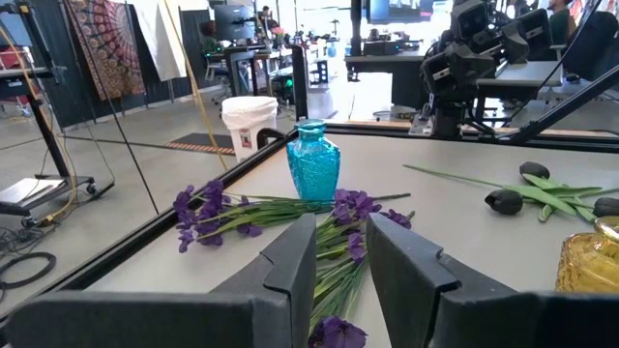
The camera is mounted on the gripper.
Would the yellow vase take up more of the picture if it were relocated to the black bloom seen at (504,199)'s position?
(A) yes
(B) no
B
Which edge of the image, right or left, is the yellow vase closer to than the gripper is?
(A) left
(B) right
B
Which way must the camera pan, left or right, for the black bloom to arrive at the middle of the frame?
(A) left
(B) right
B
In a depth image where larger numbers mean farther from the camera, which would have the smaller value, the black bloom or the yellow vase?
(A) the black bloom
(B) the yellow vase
B
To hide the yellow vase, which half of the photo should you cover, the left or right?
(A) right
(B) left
A
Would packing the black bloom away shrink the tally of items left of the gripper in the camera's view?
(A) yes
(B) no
B
